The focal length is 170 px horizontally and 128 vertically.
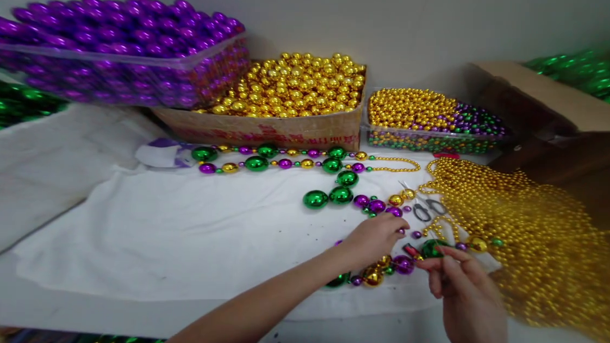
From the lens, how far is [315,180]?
0.476 meters

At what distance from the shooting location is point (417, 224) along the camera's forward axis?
352 millimetres

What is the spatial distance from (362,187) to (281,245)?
0.244 meters

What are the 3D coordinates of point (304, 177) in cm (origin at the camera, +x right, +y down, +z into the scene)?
(0.4, 2.0, 49.2)

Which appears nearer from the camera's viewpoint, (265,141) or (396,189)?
(396,189)

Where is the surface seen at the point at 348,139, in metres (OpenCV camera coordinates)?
(0.121, -0.119, 0.466)

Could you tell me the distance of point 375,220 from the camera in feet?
0.940

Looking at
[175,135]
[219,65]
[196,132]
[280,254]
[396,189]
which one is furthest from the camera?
[175,135]

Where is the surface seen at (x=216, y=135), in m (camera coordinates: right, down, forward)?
(-0.241, -0.139, 0.572)

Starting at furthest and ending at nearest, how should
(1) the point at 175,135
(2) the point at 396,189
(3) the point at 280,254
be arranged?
(1) the point at 175,135 → (2) the point at 396,189 → (3) the point at 280,254

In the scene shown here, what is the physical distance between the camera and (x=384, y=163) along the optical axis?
1.570ft

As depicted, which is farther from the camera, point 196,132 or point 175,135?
point 175,135

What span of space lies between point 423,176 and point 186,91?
607 millimetres

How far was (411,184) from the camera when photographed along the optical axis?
1.356 ft

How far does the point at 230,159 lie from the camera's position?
596 millimetres

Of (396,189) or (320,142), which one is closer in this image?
(396,189)

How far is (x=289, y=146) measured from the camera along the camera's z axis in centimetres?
55.1

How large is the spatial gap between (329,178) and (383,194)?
150 millimetres

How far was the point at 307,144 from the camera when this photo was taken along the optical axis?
523 mm

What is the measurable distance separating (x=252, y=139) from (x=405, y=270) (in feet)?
1.810

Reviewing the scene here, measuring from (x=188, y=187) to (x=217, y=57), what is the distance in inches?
16.52

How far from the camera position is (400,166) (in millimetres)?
462

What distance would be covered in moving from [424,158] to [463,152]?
13.6cm
